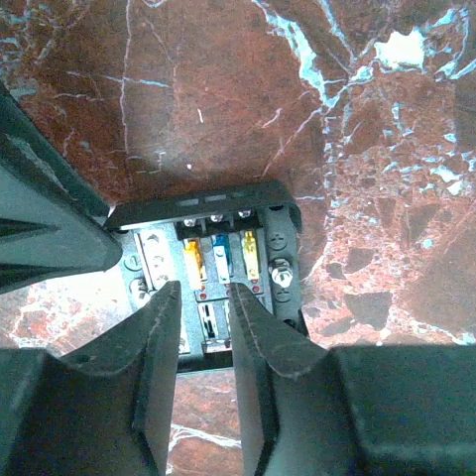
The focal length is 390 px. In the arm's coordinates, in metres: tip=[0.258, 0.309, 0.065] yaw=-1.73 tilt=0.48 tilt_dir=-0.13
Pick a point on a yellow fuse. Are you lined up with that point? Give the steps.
Yellow fuse: at (250, 250)
Going straight down, the gripper lands at: (195, 260)
Offset right in the image ≈ 0.023 m
Offset up in the image ≈ 0.006 m
Image right, in the arm's axes = (cos(yaw), sin(yaw)) = (cos(-1.73), sin(-1.73)) = (-0.159, -0.987)
Image up, in the arm's axes = (-sin(yaw), cos(yaw)) = (0.987, -0.159)
Move = offset right * image right + offset up * image up = 0.023 * (-0.159, -0.987) + 0.006 * (0.987, -0.159) = (0.002, -0.024) m
New position = tip + move = (0.258, 0.309) + (0.002, -0.024) = (0.260, 0.285) m
Distance to move = sqrt(0.002^2 + (-0.024)^2) = 0.024 m
Lined up (within 0.02 m)? 0.024 >= 0.02, so no
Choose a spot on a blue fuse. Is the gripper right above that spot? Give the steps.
Blue fuse: at (221, 243)
Going straight down, the gripper lands at: (195, 260)
Offset right in the image ≈ 0.011 m
Offset up in the image ≈ 0.009 m
Image right, in the arm's axes = (cos(yaw), sin(yaw)) = (cos(-1.73), sin(-1.73)) = (-0.159, -0.987)
Image up, in the arm's axes = (-sin(yaw), cos(yaw)) = (0.987, -0.159)
Move = offset right * image right + offset up * image up = 0.011 * (-0.159, -0.987) + 0.009 * (0.987, -0.159) = (0.007, -0.012) m
New position = tip + move = (0.258, 0.309) + (0.007, -0.012) = (0.265, 0.297) m
Distance to move = sqrt(0.007^2 + (-0.012)^2) = 0.014 m
Lined up (within 0.02 m)? 0.014 < 0.02, so yes
